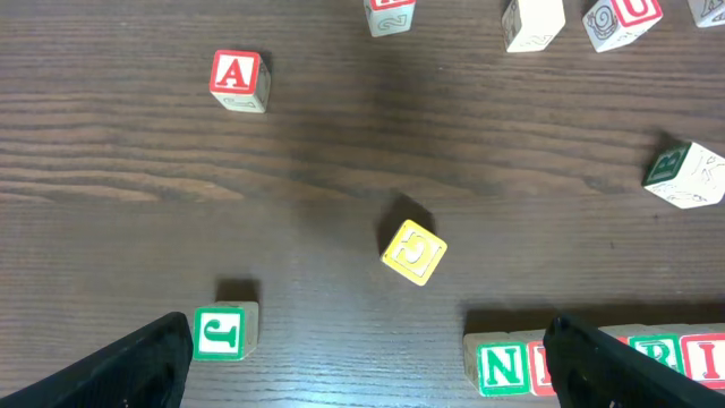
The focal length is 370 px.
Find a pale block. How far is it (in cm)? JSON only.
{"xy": [535, 20], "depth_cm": 24.5}
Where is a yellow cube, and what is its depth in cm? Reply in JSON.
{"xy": [414, 253], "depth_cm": 22.2}
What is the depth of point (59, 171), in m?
0.260
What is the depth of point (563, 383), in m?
0.084
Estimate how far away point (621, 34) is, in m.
0.254
